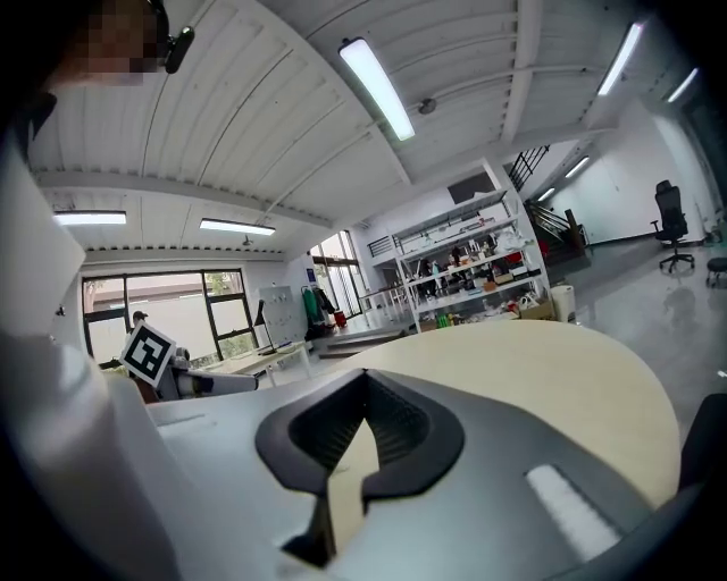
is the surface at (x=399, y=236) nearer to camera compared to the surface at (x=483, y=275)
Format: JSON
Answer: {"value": true}
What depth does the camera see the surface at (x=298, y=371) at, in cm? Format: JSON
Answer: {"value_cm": 305}
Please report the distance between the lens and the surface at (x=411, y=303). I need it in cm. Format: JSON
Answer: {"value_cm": 238}
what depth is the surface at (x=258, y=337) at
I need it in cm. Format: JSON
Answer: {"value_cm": 337}
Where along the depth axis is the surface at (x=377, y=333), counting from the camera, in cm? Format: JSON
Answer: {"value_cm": 339}
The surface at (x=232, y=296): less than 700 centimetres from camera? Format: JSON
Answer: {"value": true}
